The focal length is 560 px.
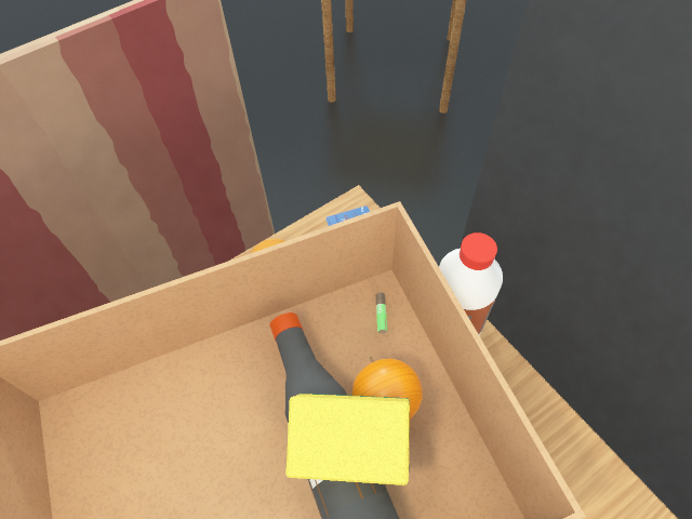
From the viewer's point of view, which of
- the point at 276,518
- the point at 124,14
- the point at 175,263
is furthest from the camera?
the point at 175,263

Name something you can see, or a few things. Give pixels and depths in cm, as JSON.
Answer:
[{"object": "battery", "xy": [381, 313], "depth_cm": 59.1}, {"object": "sponge", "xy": [348, 438], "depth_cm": 43.9}]

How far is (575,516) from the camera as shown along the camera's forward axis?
0.386m

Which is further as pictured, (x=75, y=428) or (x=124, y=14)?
(x=124, y=14)

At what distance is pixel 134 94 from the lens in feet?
2.694

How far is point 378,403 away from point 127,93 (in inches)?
24.41

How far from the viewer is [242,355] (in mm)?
580

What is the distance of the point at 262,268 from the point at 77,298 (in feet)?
2.236

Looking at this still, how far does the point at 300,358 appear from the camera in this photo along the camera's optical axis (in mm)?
529

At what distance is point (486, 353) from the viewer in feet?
1.481

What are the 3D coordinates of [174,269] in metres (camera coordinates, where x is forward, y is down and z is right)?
(1.167, 0.022, -0.359)

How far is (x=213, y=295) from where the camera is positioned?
0.530 m

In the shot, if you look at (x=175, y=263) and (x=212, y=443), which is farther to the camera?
(x=175, y=263)

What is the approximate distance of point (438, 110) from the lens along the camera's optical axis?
1.872 metres

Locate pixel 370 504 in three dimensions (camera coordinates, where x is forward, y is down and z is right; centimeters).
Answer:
(44.6, 19.6, 1.9)

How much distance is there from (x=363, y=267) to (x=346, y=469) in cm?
22.8

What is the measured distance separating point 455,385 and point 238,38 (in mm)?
1891

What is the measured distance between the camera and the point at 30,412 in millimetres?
534
